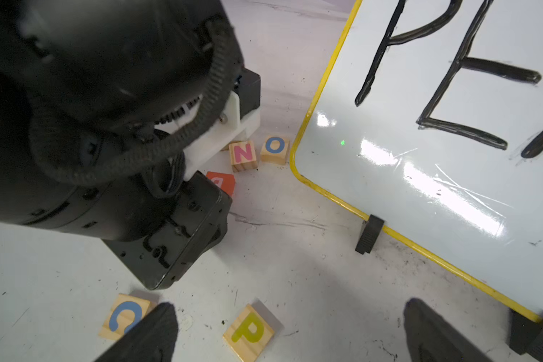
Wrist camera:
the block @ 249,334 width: 3.0 cm
